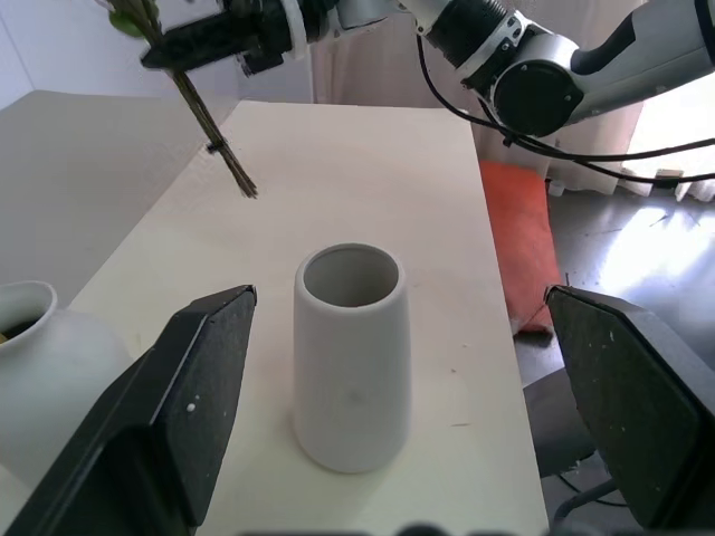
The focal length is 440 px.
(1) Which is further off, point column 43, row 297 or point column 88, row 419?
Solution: Point column 43, row 297.
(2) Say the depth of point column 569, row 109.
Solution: 34.9 centimetres.
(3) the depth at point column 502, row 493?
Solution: 27.3 centimetres.
